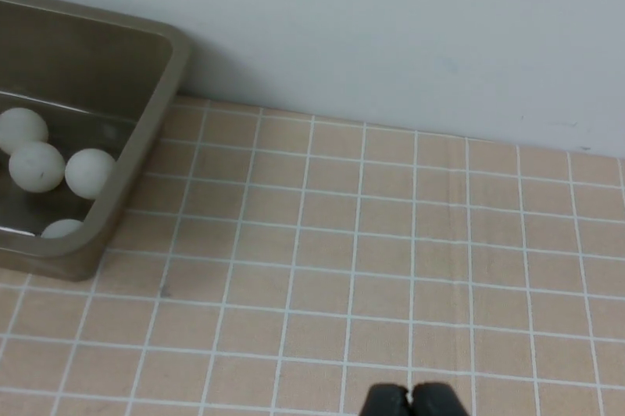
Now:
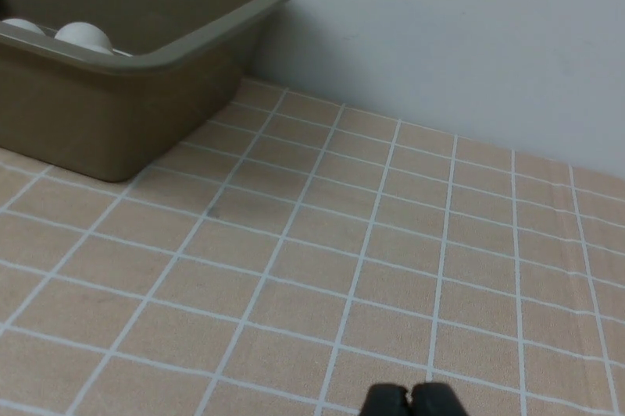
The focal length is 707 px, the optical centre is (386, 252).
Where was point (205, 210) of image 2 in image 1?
[159, 291]
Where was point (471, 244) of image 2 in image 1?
[375, 270]
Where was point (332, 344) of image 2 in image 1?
[269, 409]
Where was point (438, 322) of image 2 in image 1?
[347, 366]
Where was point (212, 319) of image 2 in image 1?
[181, 407]
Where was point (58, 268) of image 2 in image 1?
[63, 385]
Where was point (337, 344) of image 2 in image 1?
[273, 408]
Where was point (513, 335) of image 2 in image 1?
[404, 364]
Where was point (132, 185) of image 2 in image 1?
[97, 278]
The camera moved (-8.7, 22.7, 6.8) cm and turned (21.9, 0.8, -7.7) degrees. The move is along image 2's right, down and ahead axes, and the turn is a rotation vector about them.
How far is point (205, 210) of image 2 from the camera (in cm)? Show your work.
In image 1: (159, 291)
Lens distortion: small
Without the rotation = (159, 291) rotated by (-21.9, -0.8, 7.7) degrees = (103, 546)
Disparity in y = 546 - 210 = 336 px
Pixels from centre = 546 - 252 = 294 px
Depth = (focal length * move down - pixels from centre * move ahead) / disparity = (707 * 22.7 - 294 * 6.8) / 336 = (16048.9 - 1999.2) / 336 = 14049.7 / 336 = 41.8 cm
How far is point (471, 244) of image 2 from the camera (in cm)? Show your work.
In image 1: (375, 270)
Lens distortion: small
Without the rotation = (375, 270) rotated by (-21.9, -0.8, 7.7) degrees = (342, 554)
Disparity in y = 554 - 244 = 310 px
Pixels from centre = 554 - 252 = 302 px
Depth = (focal length * move down - pixels from centre * move ahead) / disparity = (707 * 22.7 - 302 * 6.8) / 310 = (16048.9 - 2053.6) / 310 = 13995.3 / 310 = 45.1 cm
